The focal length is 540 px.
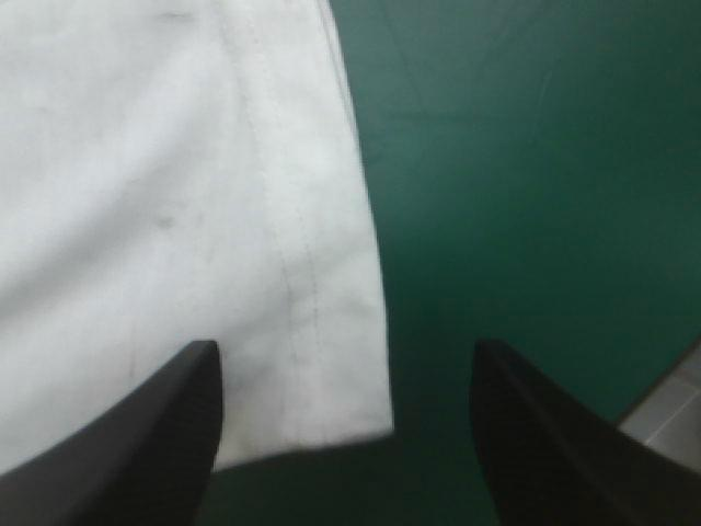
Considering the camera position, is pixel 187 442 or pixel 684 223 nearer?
pixel 187 442

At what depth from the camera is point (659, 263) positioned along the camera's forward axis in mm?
141

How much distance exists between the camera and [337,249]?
0.429 feet

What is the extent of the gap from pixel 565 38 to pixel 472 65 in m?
0.02

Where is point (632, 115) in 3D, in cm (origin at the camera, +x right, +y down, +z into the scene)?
(7.0, -2.9, 13.3)

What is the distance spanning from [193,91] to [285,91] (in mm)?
20

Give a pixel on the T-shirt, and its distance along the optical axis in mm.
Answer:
(330, 374), 138 mm

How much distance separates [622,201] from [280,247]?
0.09m

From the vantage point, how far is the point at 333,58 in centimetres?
12.2

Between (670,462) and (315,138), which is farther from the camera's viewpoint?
(315,138)

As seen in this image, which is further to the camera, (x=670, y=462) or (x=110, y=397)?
(x=110, y=397)

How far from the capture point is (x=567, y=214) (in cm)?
13.6

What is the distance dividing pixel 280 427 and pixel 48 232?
0.07 m

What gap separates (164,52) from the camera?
11.7cm

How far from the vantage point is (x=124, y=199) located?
4.77 inches

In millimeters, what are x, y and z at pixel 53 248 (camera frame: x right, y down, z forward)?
(-64, 3, 120)

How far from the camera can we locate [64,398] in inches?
5.05

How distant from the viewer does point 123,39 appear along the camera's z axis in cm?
11.6
